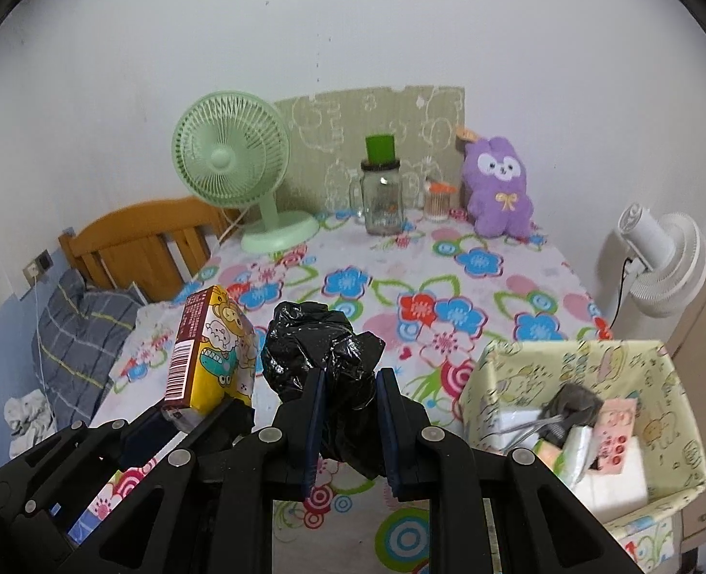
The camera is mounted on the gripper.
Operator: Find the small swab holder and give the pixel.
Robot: x=438, y=204
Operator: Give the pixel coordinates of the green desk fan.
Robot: x=236, y=165
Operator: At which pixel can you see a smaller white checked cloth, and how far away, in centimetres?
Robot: I can't see the smaller white checked cloth here.
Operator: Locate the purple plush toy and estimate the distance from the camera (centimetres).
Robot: x=497, y=189, 49 cm
